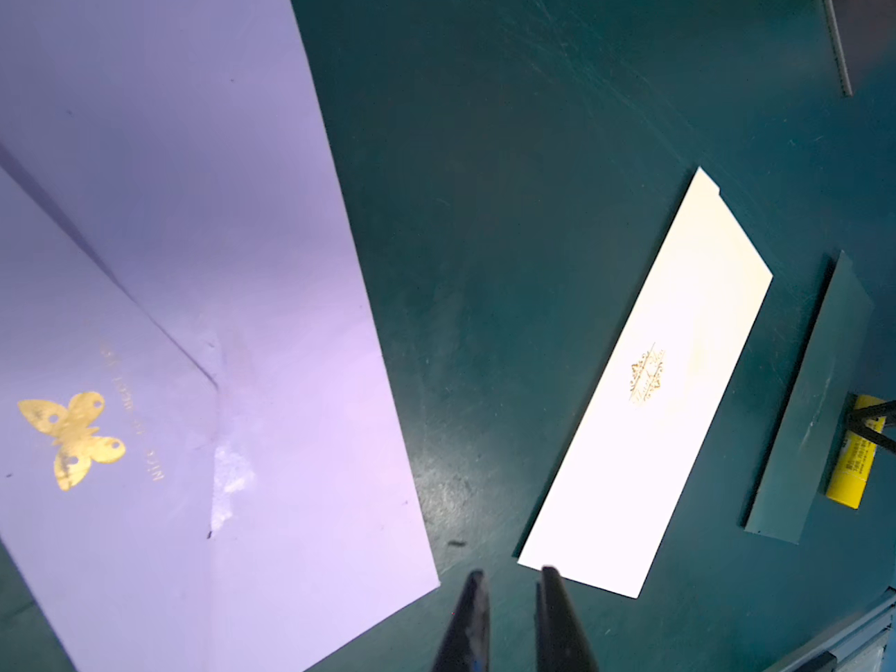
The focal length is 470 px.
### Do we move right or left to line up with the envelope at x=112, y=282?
For the envelope at x=112, y=282, it's left.

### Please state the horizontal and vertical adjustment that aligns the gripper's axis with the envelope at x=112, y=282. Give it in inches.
Go 4.4 in left and 1.4 in up.

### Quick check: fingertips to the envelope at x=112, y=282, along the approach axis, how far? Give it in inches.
Approximately 2.2 in.

